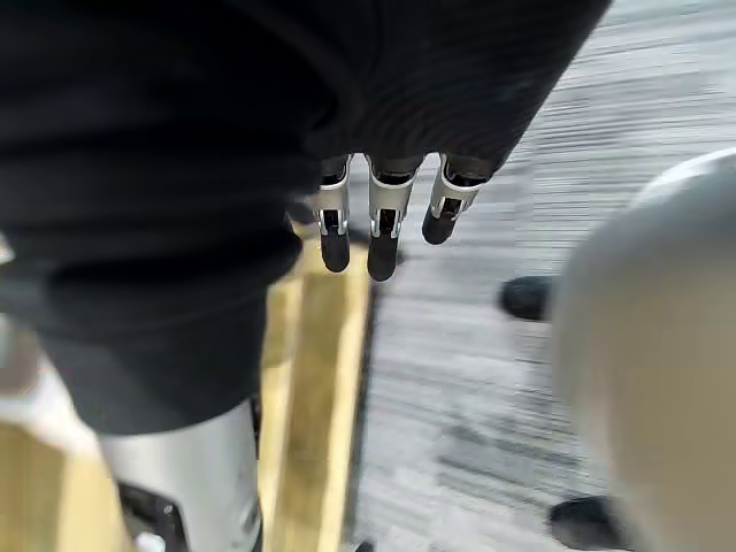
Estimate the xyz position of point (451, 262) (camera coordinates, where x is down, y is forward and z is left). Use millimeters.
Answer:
(-43, 577, -156)

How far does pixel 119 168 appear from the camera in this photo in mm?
36

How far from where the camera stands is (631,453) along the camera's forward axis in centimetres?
16.1

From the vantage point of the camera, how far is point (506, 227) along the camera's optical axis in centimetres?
53.6

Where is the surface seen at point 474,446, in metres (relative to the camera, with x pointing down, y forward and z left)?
(0.250, 0.547, -0.185)

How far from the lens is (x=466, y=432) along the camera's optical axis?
0.55 m

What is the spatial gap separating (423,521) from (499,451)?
183mm

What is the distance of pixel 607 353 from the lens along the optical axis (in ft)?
0.55

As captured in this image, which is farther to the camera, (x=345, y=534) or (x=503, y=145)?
(x=345, y=534)

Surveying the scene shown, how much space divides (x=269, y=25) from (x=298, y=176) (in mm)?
18

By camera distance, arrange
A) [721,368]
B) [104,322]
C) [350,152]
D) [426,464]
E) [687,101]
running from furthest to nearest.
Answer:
[426,464] → [687,101] → [721,368] → [350,152] → [104,322]

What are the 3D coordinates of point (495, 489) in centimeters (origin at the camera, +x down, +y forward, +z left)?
(30.8, 53.0, -21.1)

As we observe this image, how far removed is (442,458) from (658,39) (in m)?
0.68

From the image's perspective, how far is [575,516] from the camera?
46.7 centimetres

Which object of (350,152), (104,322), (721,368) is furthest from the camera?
(721,368)

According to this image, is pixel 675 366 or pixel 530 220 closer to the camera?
pixel 675 366

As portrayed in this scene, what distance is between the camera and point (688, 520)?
0.14 metres

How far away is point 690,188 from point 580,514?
49.7cm

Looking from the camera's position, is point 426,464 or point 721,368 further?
point 426,464

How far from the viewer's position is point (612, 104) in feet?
1.56

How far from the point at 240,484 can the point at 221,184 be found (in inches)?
1.86

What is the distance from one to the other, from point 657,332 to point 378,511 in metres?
0.61

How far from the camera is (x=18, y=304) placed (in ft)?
0.12
